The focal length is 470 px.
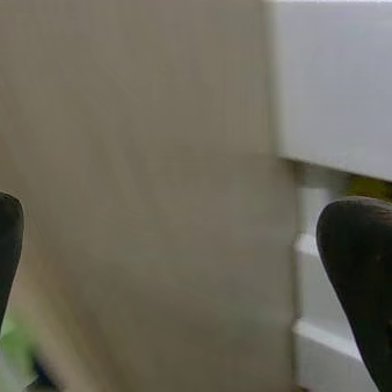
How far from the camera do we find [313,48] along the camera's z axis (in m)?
0.34

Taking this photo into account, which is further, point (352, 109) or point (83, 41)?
point (352, 109)

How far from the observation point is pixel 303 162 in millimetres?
442

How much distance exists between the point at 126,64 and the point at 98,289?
14.3cm

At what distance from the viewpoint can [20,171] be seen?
232 mm

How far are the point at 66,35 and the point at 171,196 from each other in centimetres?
14.4

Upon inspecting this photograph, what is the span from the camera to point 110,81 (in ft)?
0.87

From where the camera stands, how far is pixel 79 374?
0.31 meters

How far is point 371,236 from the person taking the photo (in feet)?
0.28

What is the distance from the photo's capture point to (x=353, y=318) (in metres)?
0.09

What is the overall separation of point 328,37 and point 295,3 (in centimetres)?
3.2

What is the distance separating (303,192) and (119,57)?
0.912 feet

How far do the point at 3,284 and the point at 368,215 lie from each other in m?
0.07

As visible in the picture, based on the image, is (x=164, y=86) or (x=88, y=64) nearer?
(x=88, y=64)

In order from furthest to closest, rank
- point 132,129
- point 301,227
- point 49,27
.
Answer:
1. point 301,227
2. point 132,129
3. point 49,27

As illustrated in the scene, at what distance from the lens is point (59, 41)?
23.0 centimetres

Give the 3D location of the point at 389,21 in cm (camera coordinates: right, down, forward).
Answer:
(11.8, -10.8, 30.2)

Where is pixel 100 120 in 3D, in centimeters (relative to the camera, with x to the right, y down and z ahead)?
(-5.5, -4.3, 26.6)

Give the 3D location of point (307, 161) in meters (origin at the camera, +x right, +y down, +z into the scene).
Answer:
(0.096, -0.030, 0.424)

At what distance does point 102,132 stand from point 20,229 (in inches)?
7.05

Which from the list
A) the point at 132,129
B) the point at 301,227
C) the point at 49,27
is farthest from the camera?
the point at 301,227

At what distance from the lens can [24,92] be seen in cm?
22.2

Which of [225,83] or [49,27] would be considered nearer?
[49,27]
